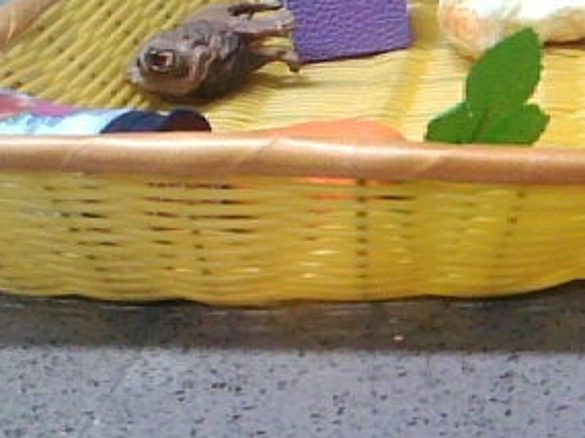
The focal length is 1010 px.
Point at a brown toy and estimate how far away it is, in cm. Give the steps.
Position in the image: (198, 58)
Opposite edges: (130, 77), (292, 24)
Size in the image = sqrt((292 - 130)^2 + (77 - 24)^2) = 170 px
Real size: about 7.8 cm
Depth = focal length * real size / size in the image = 1010 * 7.8 / 170 = 46.3 cm
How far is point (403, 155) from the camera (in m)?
0.247
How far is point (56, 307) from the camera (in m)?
0.325
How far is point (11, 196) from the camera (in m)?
0.270
